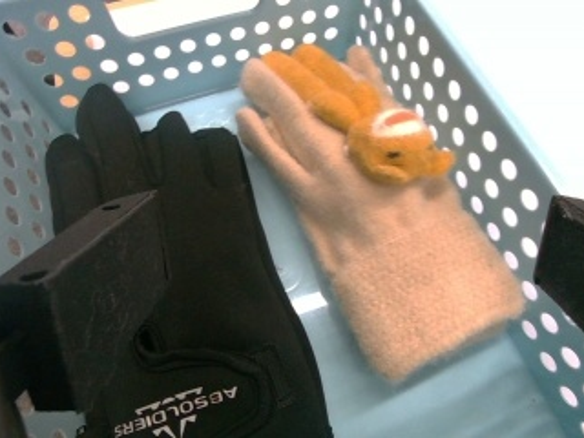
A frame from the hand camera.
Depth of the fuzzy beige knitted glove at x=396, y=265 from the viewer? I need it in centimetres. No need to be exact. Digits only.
17
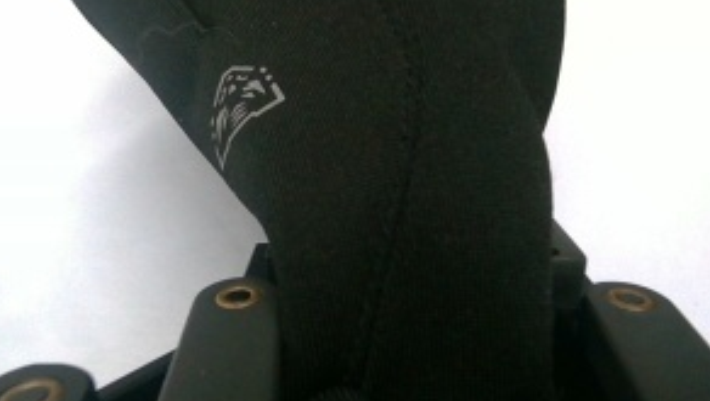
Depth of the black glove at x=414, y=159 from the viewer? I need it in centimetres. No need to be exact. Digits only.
7
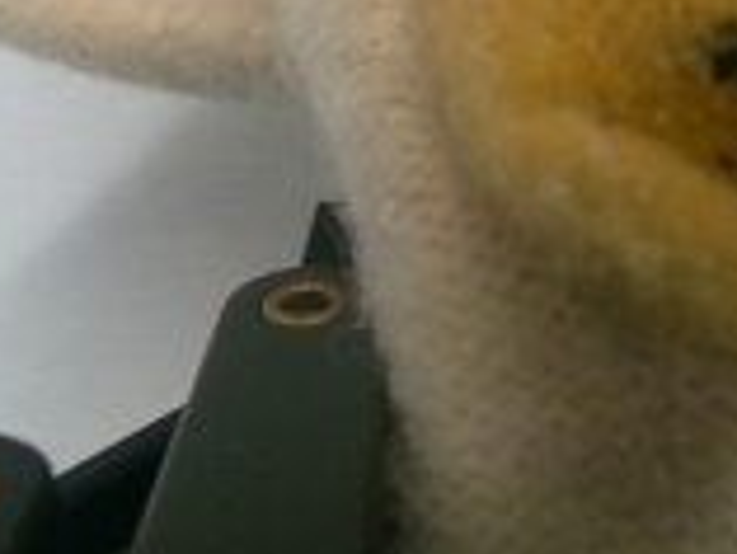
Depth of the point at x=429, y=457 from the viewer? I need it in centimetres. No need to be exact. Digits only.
7
